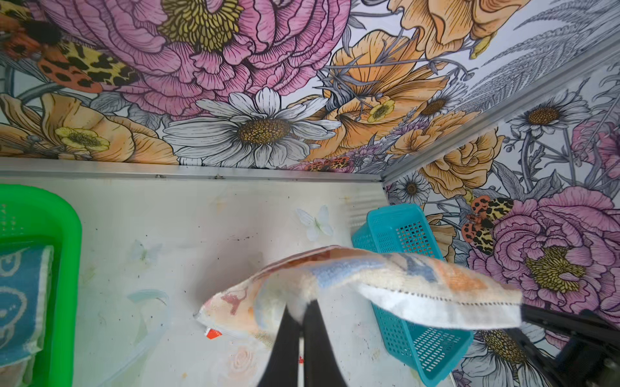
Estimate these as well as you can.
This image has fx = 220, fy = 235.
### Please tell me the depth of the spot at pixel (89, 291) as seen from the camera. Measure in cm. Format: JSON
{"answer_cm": 31.4}

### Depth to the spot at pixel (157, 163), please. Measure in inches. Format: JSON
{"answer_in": 17.5}

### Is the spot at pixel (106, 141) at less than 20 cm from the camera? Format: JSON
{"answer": false}

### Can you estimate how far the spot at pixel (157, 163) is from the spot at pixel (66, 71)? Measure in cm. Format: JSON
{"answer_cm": 21.0}

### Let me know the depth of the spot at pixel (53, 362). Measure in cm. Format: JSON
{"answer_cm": 21.7}

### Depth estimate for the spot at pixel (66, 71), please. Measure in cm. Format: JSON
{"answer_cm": 25.2}

